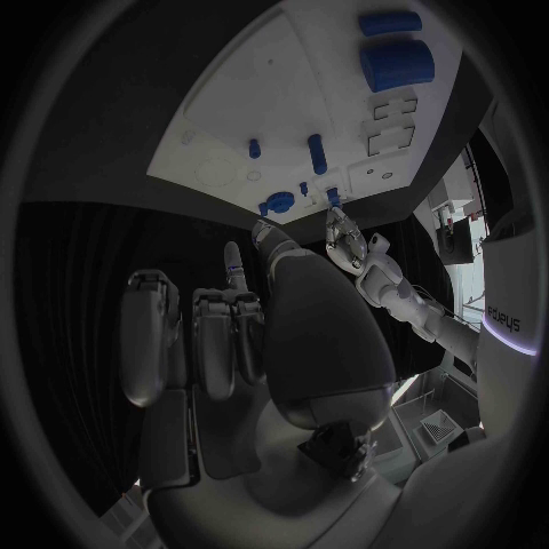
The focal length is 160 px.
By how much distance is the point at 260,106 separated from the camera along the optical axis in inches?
4.28

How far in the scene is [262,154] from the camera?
17.0cm

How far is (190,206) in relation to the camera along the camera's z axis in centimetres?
28.2

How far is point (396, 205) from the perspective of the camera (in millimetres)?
401

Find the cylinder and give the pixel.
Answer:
[397,63]

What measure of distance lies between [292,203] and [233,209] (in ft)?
0.443

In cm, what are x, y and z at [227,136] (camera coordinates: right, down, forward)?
(-4.6, -11.6, 13.4)

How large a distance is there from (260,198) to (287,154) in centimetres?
13.8

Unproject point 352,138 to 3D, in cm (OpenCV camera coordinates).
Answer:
(11.4, -15.0, 16.4)

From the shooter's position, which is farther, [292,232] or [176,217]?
[176,217]

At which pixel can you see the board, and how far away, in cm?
(263,104), 10.7 cm

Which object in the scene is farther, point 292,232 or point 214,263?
point 214,263

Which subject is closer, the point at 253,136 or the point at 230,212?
the point at 253,136

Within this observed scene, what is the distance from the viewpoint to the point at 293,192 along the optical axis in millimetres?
303

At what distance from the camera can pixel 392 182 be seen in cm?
25.7

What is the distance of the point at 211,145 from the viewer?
155 millimetres

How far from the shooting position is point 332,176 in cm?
24.5

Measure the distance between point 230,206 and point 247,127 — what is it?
0.673 ft

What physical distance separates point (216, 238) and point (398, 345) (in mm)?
1500
